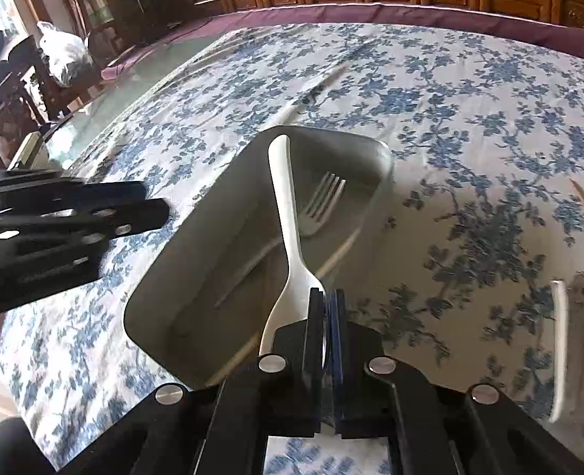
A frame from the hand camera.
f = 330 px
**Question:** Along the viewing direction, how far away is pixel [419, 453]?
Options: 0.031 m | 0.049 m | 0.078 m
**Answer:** 0.049 m

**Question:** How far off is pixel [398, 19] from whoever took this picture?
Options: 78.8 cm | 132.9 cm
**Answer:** 78.8 cm

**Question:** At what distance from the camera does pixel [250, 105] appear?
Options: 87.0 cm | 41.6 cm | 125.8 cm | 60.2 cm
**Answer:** 41.6 cm

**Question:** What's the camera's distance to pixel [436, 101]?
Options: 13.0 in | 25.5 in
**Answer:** 13.0 in

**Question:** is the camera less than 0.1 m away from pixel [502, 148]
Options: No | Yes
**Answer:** No

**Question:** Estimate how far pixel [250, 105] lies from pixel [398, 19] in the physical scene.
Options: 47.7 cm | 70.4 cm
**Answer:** 70.4 cm

